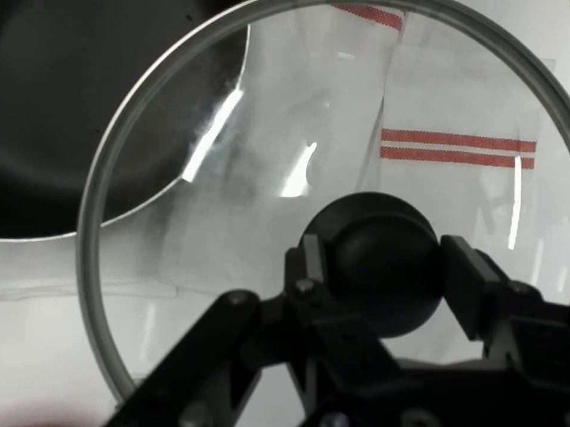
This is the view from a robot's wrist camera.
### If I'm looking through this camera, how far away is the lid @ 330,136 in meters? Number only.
0.357

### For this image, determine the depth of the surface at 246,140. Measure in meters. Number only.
0.350

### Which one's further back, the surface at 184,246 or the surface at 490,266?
surface at 184,246

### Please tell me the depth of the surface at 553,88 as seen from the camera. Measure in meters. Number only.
0.208

